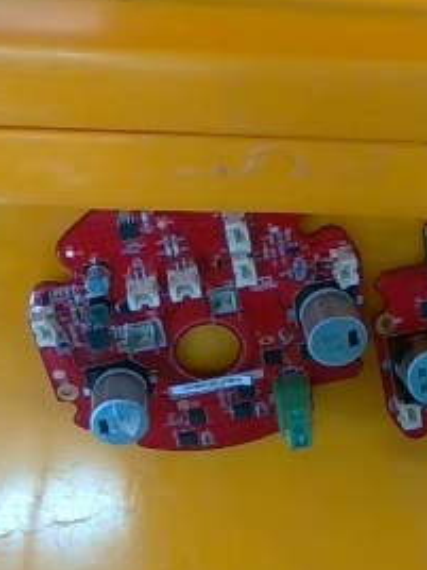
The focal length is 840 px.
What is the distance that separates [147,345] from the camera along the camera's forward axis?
0.234 meters

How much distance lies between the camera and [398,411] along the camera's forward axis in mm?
242

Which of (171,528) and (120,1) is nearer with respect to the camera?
(120,1)

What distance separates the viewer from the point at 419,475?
0.268m

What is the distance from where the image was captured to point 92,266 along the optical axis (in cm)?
22.0

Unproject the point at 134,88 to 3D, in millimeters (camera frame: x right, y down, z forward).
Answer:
(-14, -36, 152)

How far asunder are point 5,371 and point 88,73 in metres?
0.120

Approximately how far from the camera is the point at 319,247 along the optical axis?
0.223 metres

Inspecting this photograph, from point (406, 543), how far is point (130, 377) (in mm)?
116

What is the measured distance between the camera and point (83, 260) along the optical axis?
22.1 cm

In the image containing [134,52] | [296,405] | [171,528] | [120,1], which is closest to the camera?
[134,52]

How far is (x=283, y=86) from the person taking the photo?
0.503 feet

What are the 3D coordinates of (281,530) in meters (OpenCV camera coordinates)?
(0.022, 0.080, 0.274)

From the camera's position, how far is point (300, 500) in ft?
0.885

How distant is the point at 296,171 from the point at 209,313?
0.079 m

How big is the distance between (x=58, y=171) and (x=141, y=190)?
1.6cm

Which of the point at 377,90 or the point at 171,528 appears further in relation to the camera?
the point at 171,528

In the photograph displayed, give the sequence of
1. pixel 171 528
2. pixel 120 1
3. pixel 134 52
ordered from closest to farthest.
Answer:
pixel 134 52 < pixel 120 1 < pixel 171 528

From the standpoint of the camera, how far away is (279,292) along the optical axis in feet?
0.752

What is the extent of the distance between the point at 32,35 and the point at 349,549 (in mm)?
198

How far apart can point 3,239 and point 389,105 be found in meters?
0.119

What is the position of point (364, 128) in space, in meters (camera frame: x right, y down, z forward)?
(0.029, -0.030, 0.157)
